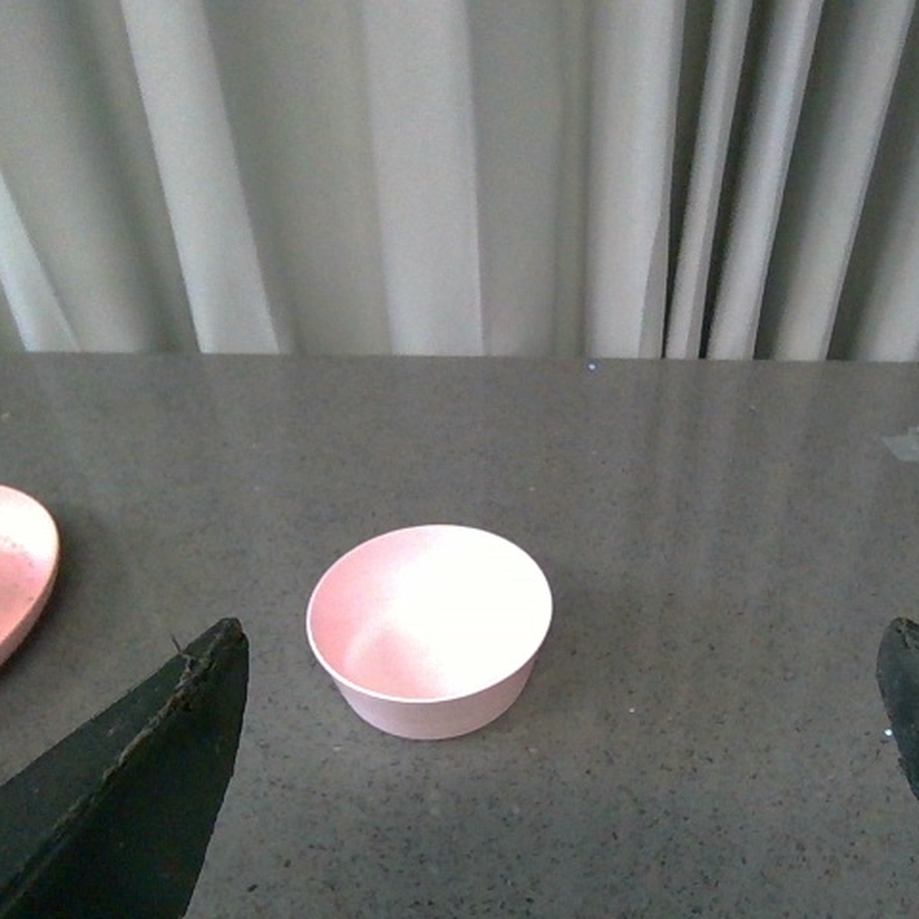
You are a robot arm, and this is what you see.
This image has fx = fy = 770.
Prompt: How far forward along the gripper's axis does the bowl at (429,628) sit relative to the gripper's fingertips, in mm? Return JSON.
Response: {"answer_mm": 243}

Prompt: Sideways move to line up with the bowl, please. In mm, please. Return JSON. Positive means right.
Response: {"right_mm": -48}

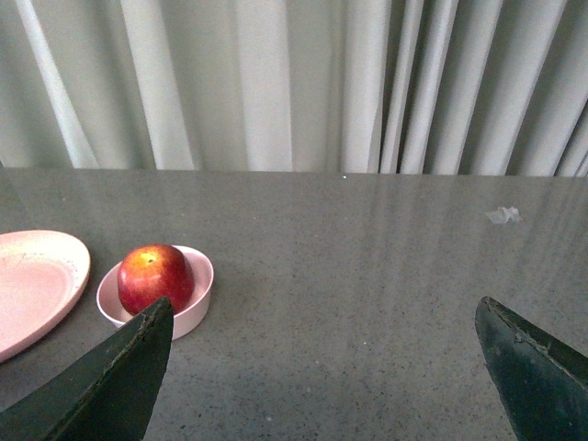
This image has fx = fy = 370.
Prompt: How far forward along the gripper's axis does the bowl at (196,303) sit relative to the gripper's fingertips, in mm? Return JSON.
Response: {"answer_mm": 193}

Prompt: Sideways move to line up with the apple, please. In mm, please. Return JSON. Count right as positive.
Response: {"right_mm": -143}

